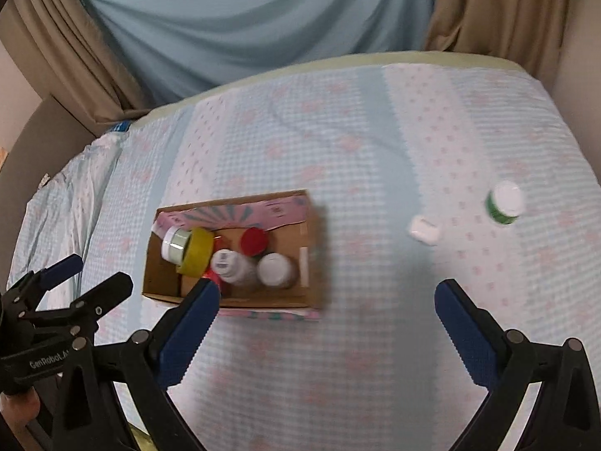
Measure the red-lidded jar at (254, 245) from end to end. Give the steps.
True size ~ 4.8 cm
Opposite edges: (254, 227), (254, 256)
Apparent size = 256 - 227 = 29 px
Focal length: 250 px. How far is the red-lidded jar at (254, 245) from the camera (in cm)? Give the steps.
Depth = focal length * true size / apparent size = 250 * 4.8 / 29 = 41.4 cm
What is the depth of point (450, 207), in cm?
39.5
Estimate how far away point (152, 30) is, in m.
0.633
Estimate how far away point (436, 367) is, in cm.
28.8
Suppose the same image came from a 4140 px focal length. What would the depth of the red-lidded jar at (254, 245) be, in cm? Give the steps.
Depth = focal length * true size / apparent size = 4140 * 4.8 / 29 = 685.2 cm
